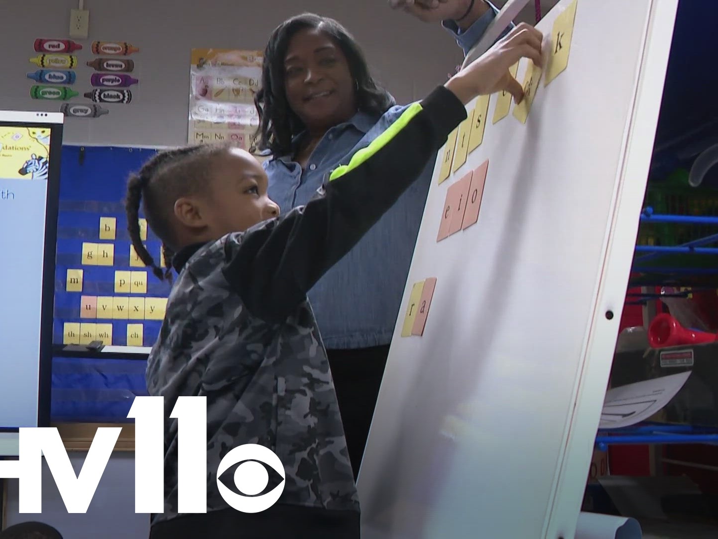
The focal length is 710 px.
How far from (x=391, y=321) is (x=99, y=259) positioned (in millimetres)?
1377

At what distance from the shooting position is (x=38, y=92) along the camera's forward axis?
2.37 m

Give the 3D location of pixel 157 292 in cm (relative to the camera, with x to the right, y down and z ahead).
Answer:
(-61, 7, 213)

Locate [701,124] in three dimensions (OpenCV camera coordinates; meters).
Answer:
(0.39, -0.16, 0.80)

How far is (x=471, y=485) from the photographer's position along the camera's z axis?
0.56m

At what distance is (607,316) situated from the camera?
41 centimetres

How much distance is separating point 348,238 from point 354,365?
353mm

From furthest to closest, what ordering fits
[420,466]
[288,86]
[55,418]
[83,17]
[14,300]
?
1. [83,17]
2. [55,418]
3. [14,300]
4. [288,86]
5. [420,466]

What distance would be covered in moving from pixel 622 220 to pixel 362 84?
0.75 metres

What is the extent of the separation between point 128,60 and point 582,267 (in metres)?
2.29

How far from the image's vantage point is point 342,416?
100 cm

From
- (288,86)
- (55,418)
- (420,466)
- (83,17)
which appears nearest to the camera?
(420,466)

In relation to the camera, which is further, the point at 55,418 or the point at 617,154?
the point at 55,418

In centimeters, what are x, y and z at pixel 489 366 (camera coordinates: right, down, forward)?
(11, 8, 59)

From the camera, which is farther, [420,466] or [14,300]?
[14,300]

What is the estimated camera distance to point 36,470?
5.87ft

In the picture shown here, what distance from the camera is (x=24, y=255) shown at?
1.71 m

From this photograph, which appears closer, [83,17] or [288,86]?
[288,86]

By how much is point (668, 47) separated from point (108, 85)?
89.1 inches

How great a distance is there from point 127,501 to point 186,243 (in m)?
1.33

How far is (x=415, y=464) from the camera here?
0.72 meters

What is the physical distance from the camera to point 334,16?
2543 mm

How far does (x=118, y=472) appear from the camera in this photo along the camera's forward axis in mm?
2003
